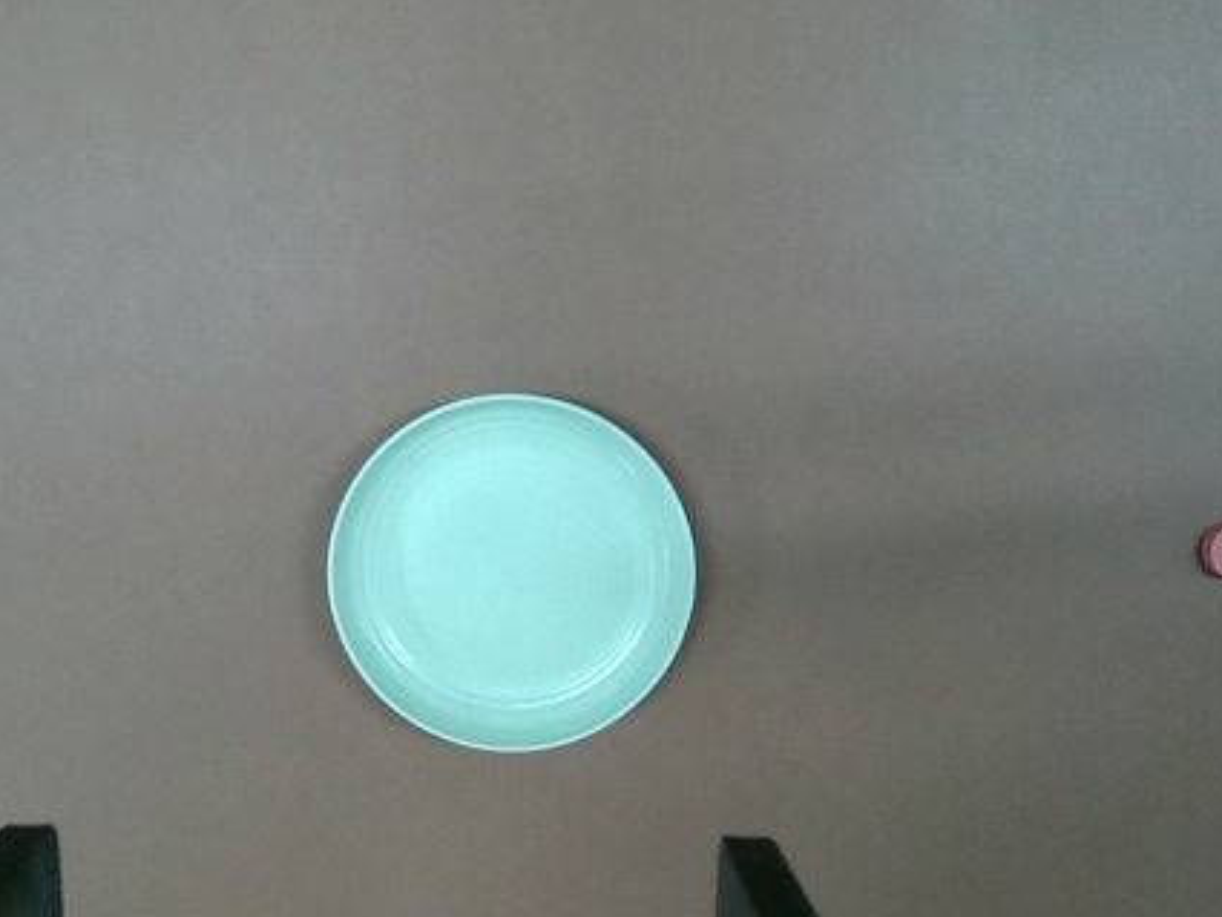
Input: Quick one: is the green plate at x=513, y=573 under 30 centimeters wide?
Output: Yes
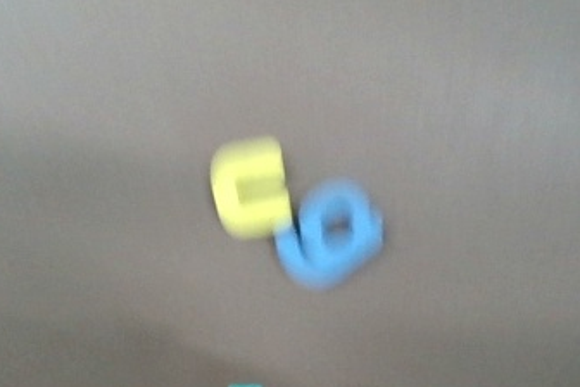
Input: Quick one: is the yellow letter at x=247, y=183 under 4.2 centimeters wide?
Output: Yes
